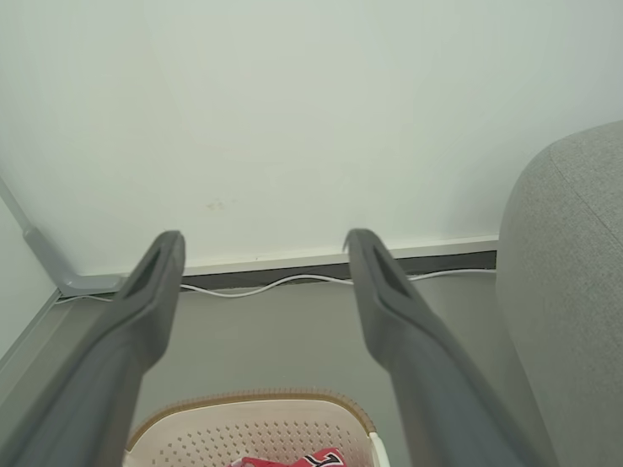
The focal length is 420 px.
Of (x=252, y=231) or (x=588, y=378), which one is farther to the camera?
(x=252, y=231)

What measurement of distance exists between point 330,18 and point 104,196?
48.1 centimetres

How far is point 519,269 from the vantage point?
0.470 m

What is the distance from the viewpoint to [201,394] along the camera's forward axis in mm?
621

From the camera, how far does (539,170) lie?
17.50 inches

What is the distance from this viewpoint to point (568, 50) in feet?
1.747

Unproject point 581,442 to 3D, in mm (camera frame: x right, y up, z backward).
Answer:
(202, -158, -348)

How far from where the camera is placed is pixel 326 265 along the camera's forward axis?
75.0 cm

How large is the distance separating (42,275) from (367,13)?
2.398 ft

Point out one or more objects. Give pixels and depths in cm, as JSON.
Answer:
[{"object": "basket", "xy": [217, 439], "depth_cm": 48.8}]

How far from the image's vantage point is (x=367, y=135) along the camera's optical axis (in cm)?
61.5

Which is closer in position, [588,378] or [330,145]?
[588,378]

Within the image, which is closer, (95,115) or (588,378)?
(588,378)

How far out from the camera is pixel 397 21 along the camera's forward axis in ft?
1.704

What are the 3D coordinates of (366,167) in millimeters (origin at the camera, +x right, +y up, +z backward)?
(82, 101, -646)

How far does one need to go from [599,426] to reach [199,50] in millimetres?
572

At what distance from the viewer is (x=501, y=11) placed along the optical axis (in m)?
0.508

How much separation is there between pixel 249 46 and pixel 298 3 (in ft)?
0.276
